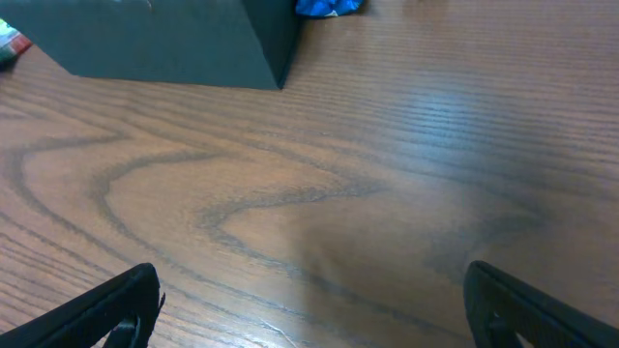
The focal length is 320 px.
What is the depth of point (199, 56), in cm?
21.2
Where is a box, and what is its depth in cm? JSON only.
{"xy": [218, 43], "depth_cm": 19.6}
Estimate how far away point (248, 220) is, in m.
0.193
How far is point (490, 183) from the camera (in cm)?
17.5
